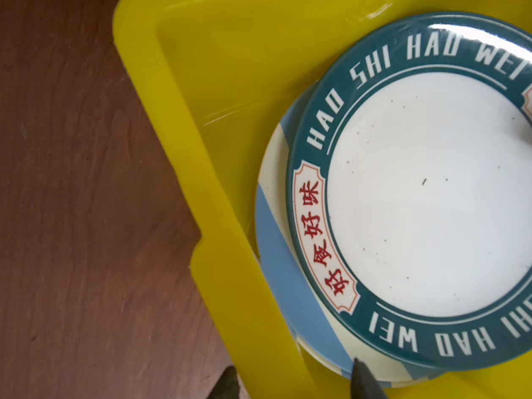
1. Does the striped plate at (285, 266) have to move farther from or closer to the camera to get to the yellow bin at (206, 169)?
closer
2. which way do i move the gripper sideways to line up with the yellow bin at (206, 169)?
left
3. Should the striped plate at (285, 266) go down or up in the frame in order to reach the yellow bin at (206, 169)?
up
